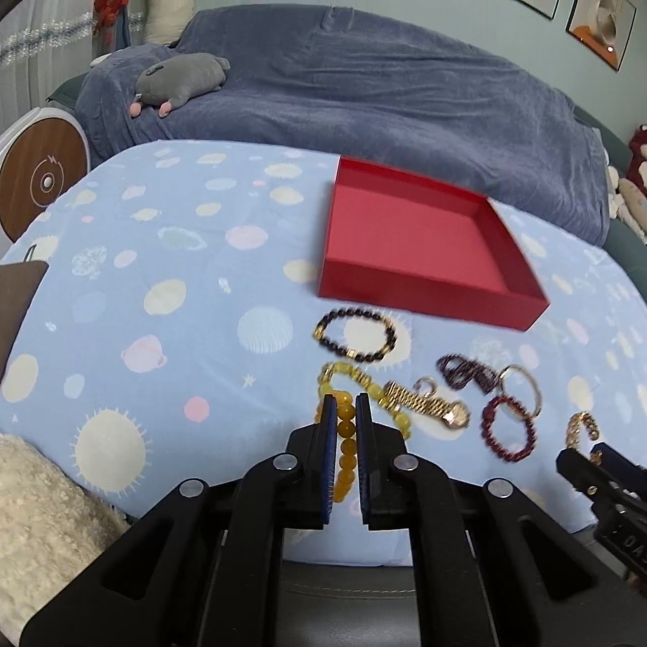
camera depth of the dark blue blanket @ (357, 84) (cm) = 97.2
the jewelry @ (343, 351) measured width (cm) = 6.7
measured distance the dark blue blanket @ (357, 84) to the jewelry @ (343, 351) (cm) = 123.8
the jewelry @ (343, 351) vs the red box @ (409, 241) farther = red box
